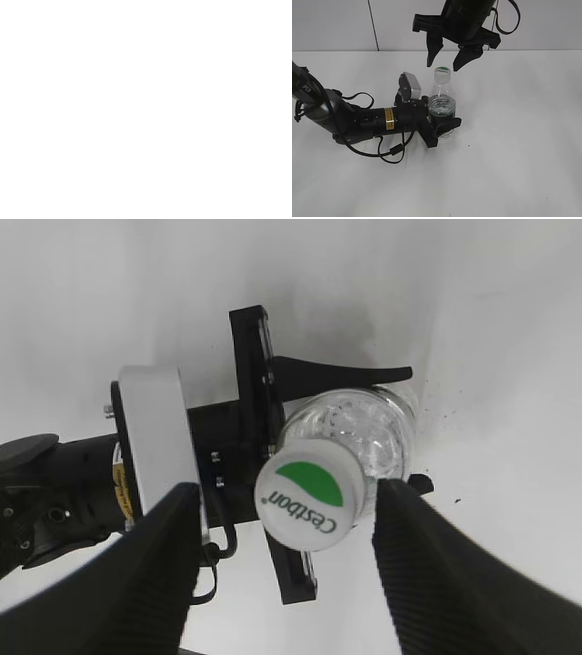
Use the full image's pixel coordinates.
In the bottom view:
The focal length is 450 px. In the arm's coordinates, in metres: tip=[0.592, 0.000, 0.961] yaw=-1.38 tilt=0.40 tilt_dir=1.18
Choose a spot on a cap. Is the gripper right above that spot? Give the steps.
Cap: pixel (314, 503)
Spot straight below the gripper: (292, 509)
Error right in the picture ≈ 0.006 m
Error up in the picture ≈ 0.002 m
Picture right, in the arm's axes = (cos(yaw), sin(yaw)) = (cos(-1.38), sin(-1.38)) = (0.190, -0.982)
Picture up, in the arm's axes = (-sin(yaw), cos(yaw)) = (0.982, 0.190)
Move = error right · picture right + error up · picture up = 0.006 · (0.190, -0.982) + 0.002 · (0.982, 0.190) = (0.003, -0.006) m
New position = tip + move = (0.592, 0.000) + (0.003, -0.006) = (0.595, -0.006) m
Length of the move = √(0.003² + (-0.006)²) = 0.007 m
Lined up (within 0.02 m)? 0.007 < 0.02, so yes
